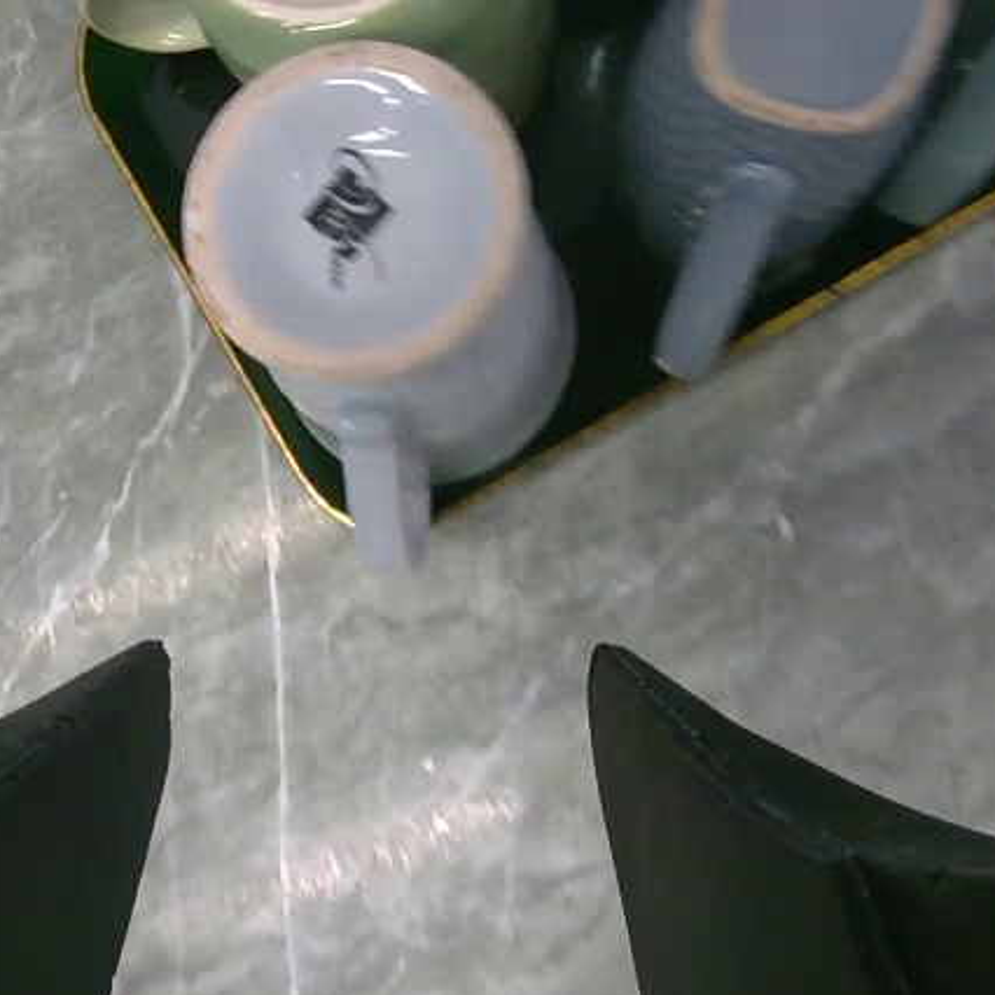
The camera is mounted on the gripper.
Measuring sideways from the dark tray at (297, 449), which edge of the frame, left or right, could a ruler reach only in the longest distance?
right
Suppose two grippers wait at opposite side edges of the image. Which one, right or left, has the longer reach to the dark tray at (297, 449)?
right
